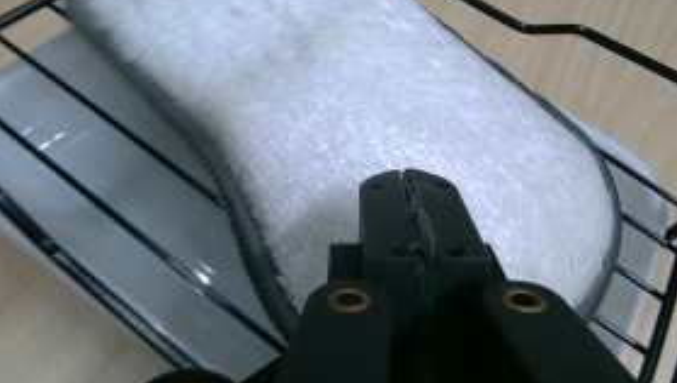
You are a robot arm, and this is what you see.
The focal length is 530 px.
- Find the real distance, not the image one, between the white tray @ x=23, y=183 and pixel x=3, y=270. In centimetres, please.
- Approx. 2.5 centimetres.
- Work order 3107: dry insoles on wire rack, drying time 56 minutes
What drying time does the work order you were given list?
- The work order lists a drying time of 56 minutes.
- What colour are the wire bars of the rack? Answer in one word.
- Black
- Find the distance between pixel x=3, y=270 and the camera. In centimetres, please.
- Approx. 14.8 centimetres.
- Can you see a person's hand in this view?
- No.
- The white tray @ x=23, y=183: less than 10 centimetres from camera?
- No.
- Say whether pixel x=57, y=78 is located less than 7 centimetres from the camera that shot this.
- No.
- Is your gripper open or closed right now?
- It is closed.
